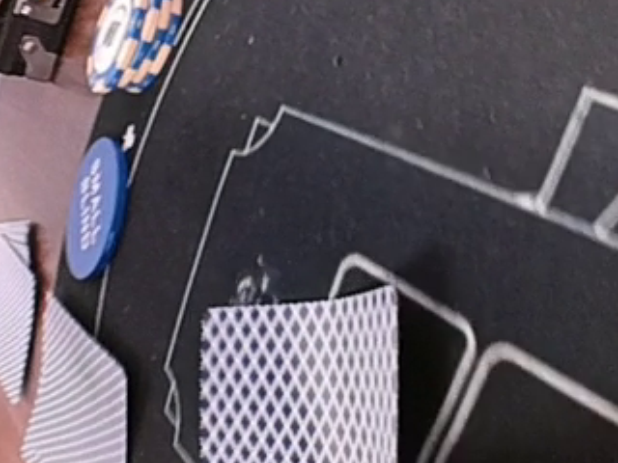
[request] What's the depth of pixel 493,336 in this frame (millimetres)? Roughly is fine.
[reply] 91 mm
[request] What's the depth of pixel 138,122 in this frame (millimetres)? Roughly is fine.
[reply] 206 mm
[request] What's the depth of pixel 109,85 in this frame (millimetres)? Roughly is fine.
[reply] 200 mm
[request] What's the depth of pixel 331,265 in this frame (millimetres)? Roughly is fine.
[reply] 121 mm
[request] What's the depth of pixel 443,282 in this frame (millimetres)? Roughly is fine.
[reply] 100 mm
